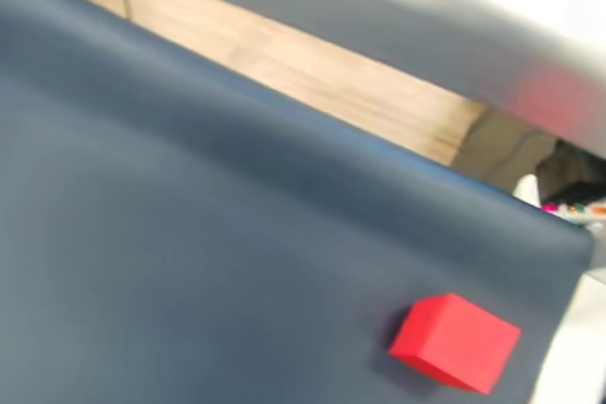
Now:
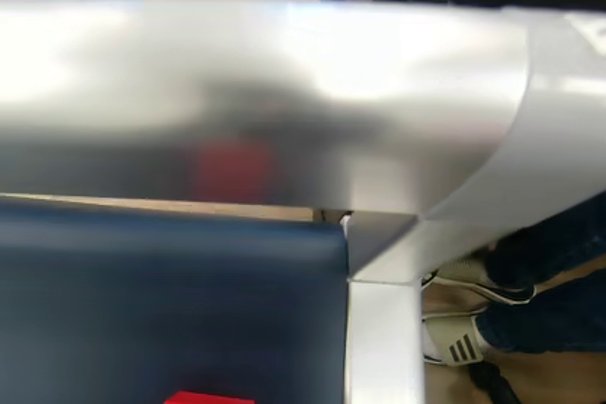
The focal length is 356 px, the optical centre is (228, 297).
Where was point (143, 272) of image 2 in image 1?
[371, 186]
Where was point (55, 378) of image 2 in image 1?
[272, 239]
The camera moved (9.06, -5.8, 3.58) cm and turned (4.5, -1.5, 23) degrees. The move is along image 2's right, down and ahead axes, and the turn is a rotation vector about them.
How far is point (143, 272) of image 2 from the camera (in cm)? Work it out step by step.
Match in image 1: (371, 186)
Lens distortion: small
With the camera's turn undone = (371, 186) rotated by (-4.5, 1.5, -23) degrees = (329, 167)
Shift in x = 329 − 143 = 186 px
Pixels from centre = 329 − 228 = 101 px
Depth = (focal length × move right − pixels from centre × move ahead) ÷ shift = (356 × 9.06 − 101 × 3.58) ÷ 186 = (3225.36 − 361.58) ÷ 186 = 2863.78 ÷ 186 = 15.4 cm
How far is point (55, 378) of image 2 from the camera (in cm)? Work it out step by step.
Match in image 1: (272, 239)
Lens distortion: small
With the camera's turn undone = (272, 239) rotated by (-4.5, 1.5, -23) degrees = (260, 252)
Shift in x = 260 − 55 = 205 px
Pixels from centre = 260 − 228 = 32 px
Depth = (focal length × move right − pixels from centre × move ahead) ÷ shift = (356 × 9.06 − 32 × 3.58) ÷ 205 = (3225.36 − 114.56) ÷ 205 = 3110.8 ÷ 205 = 15.2 cm
